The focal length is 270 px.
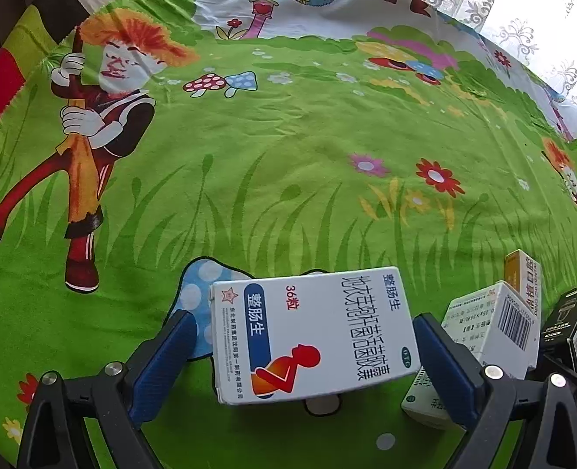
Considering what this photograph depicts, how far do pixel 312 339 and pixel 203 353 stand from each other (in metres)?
0.058

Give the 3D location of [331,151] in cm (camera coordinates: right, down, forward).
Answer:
(2.8, -5.4, 16.7)

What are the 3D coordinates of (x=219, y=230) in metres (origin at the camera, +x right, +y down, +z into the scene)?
(-0.036, -0.002, 0.136)

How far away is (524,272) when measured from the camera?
0.408 ft

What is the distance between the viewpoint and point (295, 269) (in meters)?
0.130

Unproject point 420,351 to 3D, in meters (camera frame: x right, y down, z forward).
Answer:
(0.054, 0.048, 0.093)

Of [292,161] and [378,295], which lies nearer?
[378,295]

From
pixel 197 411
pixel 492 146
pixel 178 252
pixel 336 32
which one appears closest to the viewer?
pixel 197 411

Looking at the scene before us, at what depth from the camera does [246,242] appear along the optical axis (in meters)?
0.134

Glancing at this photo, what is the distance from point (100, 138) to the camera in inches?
5.98

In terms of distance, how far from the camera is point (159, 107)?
17.6 centimetres

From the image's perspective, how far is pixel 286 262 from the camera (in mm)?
131

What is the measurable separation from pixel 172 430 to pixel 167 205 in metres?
0.117

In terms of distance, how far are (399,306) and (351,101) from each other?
0.176m

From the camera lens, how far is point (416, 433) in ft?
0.313

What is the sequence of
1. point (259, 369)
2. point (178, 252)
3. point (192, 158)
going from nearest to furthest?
point (259, 369) → point (178, 252) → point (192, 158)

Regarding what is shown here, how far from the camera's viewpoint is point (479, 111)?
0.774 feet

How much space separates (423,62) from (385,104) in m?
0.170

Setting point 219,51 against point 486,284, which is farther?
point 219,51

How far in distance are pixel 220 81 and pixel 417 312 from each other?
8.75 inches

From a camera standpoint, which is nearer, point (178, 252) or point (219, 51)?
point (178, 252)

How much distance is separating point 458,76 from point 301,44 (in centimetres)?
22.7

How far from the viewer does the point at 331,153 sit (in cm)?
16.6
